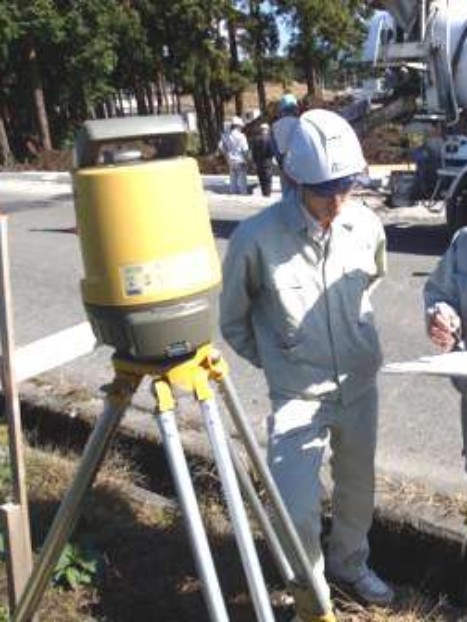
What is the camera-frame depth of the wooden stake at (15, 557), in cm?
246.1
